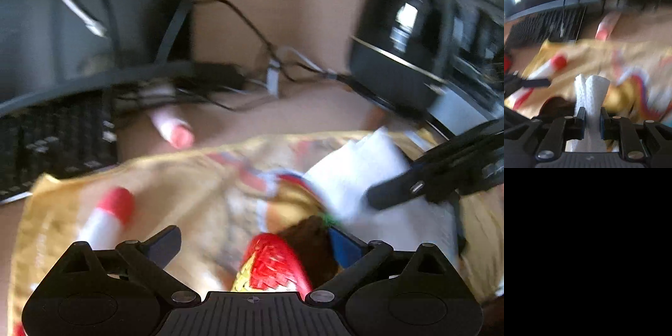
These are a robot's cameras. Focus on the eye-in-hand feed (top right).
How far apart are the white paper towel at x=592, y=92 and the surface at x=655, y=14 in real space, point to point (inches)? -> 11.6 in
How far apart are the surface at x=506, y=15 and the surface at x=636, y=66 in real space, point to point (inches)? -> 24.4 in
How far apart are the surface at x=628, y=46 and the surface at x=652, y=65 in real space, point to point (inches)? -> 2.9 in
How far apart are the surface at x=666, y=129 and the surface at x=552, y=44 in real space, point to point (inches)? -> 15.1 in
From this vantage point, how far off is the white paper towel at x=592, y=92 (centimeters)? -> 12.9 cm
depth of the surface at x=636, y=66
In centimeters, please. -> 26.2 cm
